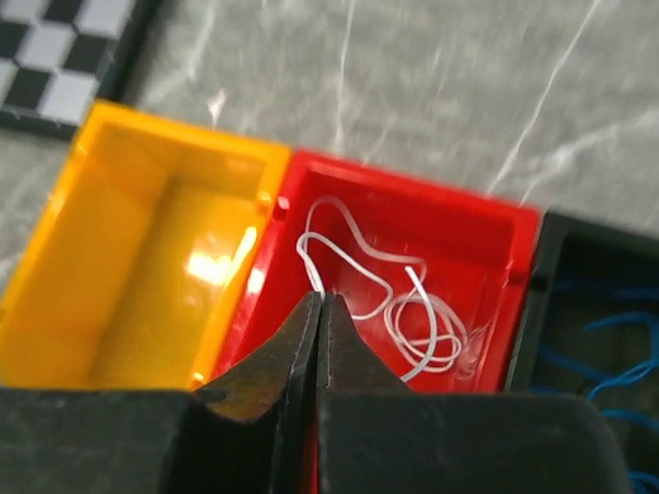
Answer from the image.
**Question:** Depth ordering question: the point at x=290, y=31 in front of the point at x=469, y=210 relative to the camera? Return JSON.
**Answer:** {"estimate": false}

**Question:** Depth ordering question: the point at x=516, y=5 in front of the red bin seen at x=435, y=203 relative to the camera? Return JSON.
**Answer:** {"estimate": false}

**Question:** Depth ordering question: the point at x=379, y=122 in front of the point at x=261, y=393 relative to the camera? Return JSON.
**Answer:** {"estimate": false}

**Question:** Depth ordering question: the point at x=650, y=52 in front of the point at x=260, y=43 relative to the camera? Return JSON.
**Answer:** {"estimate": true}

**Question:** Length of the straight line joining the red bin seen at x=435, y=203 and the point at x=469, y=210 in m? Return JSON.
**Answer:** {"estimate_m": 0.016}

